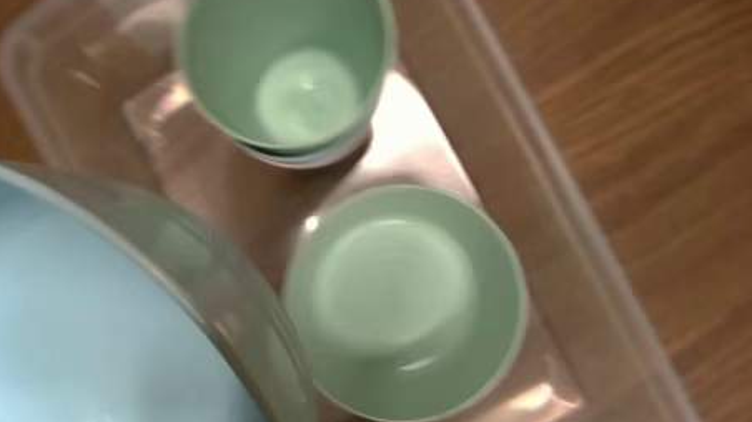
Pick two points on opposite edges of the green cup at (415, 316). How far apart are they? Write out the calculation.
Real size ~ 12.4 cm
Opposite edges: (365, 191), (454, 413)
Apparent size = sqrt((454 - 365)**2 + (413 - 191)**2) = 239 px
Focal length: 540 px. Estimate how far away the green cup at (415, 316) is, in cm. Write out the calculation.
Distance = focal length * real size / apparent size = 540 * 12.4 / 239 = 28.0 cm
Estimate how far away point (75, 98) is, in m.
0.327
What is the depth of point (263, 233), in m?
0.324
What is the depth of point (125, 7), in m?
0.321
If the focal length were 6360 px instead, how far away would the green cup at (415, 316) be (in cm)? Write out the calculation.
Distance = focal length * real size / apparent size = 6360 * 12.4 / 239 = 330.0 cm
